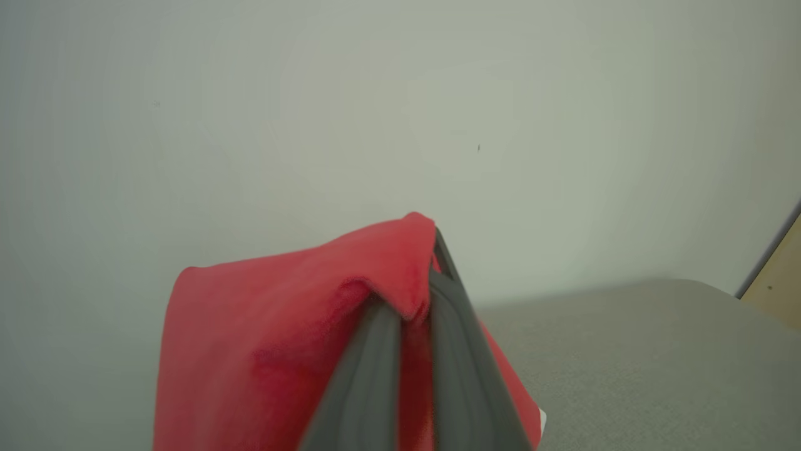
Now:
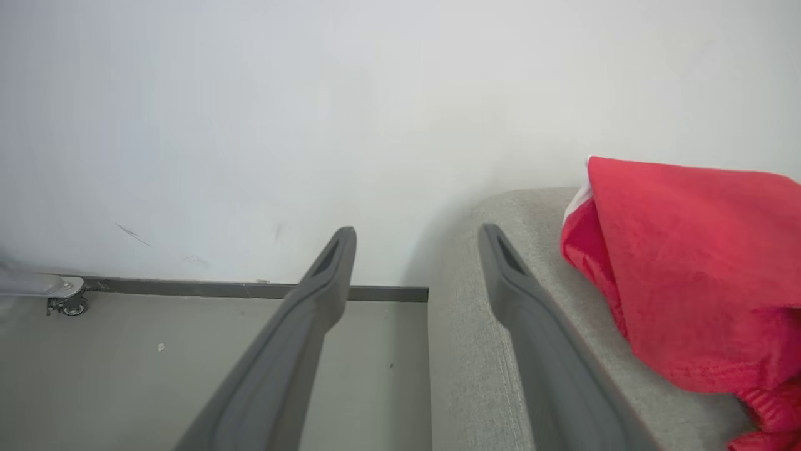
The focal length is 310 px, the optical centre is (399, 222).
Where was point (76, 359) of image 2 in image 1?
out of view
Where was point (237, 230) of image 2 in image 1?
out of view
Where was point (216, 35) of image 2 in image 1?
out of view
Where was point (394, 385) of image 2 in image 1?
out of view
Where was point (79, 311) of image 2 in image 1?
out of view
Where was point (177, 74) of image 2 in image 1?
out of view
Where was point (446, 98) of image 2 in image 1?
[175, 231]
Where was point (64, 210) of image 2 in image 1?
out of view
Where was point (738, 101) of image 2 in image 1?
[449, 224]
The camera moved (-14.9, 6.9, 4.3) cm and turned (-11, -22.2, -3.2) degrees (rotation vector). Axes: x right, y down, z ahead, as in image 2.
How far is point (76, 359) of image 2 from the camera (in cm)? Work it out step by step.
In image 1: out of view, so can't triangulate
Depth ≈ 52.0 cm
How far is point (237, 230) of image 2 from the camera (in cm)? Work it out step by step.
In image 1: out of view, so can't triangulate
Depth ≈ 50.2 cm
